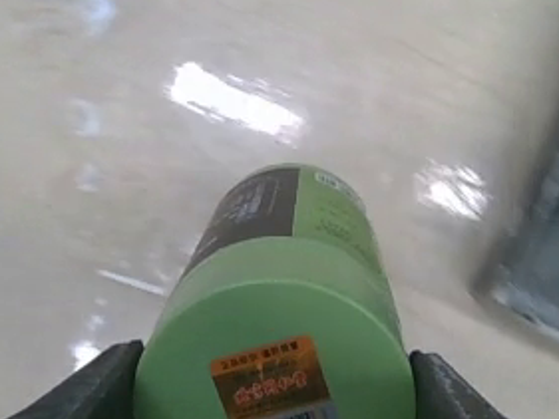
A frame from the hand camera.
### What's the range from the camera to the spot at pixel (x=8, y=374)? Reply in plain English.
From the viewpoint of this photo, the spot at pixel (x=8, y=374) is 30 cm away.

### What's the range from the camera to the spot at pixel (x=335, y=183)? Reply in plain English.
From the viewpoint of this photo, the spot at pixel (x=335, y=183) is 20 cm away.

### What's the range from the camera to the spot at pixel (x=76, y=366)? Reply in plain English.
From the viewpoint of this photo, the spot at pixel (x=76, y=366) is 30 cm away.

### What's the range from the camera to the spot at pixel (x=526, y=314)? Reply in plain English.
From the viewpoint of this photo, the spot at pixel (x=526, y=314) is 23 cm away.

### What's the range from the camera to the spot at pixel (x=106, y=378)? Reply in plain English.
From the viewpoint of this photo, the spot at pixel (x=106, y=378) is 12 cm away.

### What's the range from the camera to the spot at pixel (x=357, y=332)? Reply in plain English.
From the viewpoint of this photo, the spot at pixel (x=357, y=332) is 13 cm away.

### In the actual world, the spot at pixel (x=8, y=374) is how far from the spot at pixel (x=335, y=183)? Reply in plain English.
The spot at pixel (x=8, y=374) and the spot at pixel (x=335, y=183) sit about 17 cm from each other.

